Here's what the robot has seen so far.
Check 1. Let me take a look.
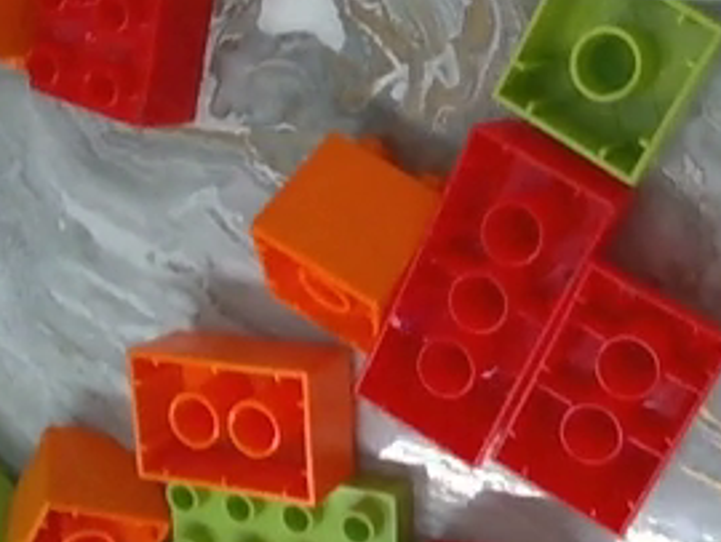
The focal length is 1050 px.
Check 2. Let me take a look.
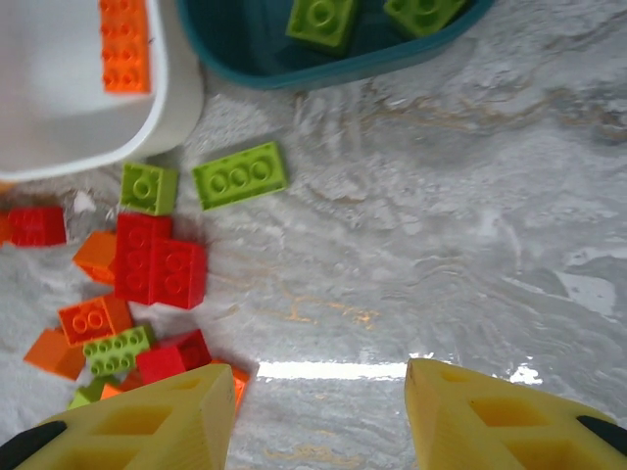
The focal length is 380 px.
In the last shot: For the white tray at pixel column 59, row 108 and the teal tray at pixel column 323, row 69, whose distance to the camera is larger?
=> the white tray
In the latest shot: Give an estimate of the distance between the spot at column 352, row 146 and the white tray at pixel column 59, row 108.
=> approx. 22.9 cm
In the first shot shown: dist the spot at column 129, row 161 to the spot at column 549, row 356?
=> approx. 12.1 cm
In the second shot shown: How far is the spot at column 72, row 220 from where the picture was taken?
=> approx. 31.1 cm
